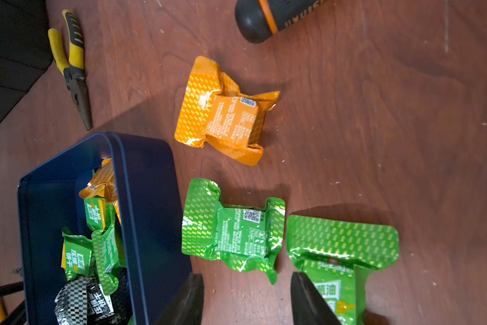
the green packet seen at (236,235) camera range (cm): 15.7
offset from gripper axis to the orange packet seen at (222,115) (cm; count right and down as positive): [-2.4, -4.9]
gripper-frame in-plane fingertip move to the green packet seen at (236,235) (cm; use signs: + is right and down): [-1.2, 2.4]
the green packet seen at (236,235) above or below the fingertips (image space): above
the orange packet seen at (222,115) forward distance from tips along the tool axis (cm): 10.1
